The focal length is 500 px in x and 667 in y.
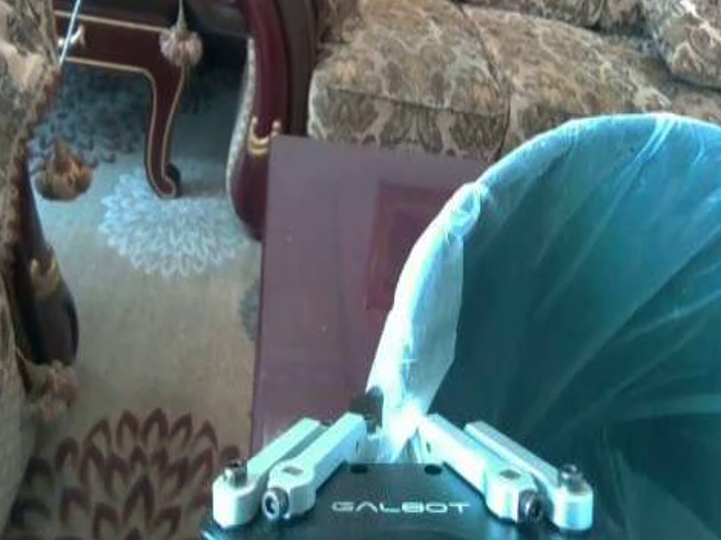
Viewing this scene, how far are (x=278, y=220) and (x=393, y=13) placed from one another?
934mm

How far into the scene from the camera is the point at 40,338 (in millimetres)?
929

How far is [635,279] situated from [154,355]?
114.9cm

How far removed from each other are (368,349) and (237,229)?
3.125 feet

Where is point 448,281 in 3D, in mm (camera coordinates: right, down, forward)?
(31, 3, 176)

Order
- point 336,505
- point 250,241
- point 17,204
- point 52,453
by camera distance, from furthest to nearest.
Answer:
point 250,241 → point 52,453 → point 17,204 → point 336,505

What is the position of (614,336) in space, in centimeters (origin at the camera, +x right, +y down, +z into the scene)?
(12.2, 2.4, 23.8)

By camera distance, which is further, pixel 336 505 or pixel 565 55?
pixel 565 55

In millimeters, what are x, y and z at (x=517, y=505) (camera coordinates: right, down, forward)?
(37, 42, 119)

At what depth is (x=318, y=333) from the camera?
0.625 metres

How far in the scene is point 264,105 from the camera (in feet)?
4.133

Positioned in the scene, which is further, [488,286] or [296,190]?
[296,190]

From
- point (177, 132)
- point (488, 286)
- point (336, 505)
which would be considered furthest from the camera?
point (177, 132)

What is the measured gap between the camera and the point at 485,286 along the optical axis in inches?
8.01

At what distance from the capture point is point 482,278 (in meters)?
0.201

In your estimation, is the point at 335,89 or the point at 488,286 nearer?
the point at 488,286

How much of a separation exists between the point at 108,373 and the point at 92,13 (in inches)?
26.02

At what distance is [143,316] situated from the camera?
1239mm

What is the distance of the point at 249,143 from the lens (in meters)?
1.293

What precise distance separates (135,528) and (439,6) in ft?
4.583

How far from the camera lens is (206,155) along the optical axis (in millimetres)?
1640

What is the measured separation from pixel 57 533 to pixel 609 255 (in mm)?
1055

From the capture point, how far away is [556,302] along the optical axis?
0.225 m
